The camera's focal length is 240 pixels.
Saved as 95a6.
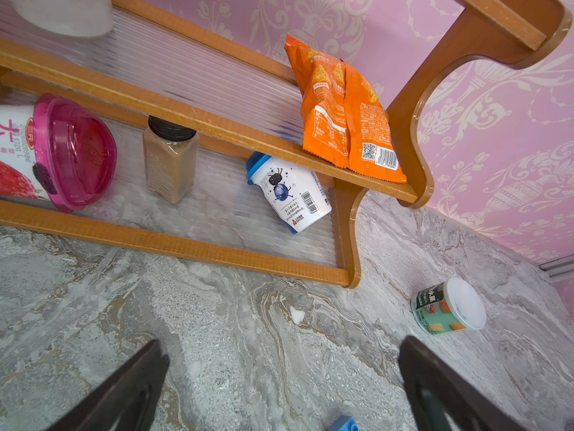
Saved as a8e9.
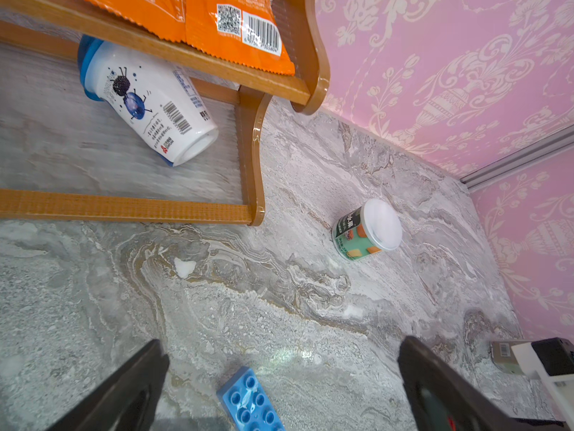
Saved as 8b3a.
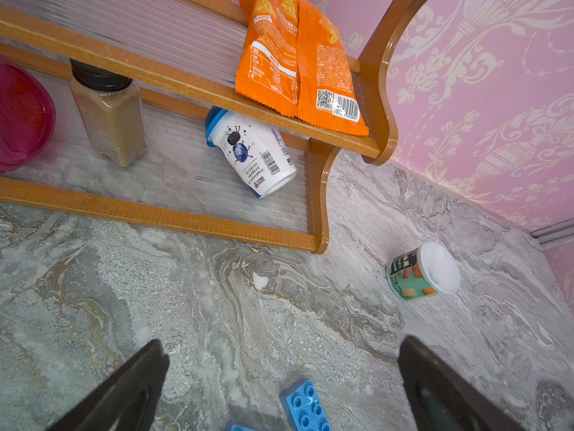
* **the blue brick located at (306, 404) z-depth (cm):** 23.9
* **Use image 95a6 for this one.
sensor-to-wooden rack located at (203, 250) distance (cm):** 27.7
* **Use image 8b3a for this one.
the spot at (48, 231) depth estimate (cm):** 22.8
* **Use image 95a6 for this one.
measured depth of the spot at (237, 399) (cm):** 23.6
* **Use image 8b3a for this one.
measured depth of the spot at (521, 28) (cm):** 34.6
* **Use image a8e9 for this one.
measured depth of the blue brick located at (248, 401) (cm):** 21.1
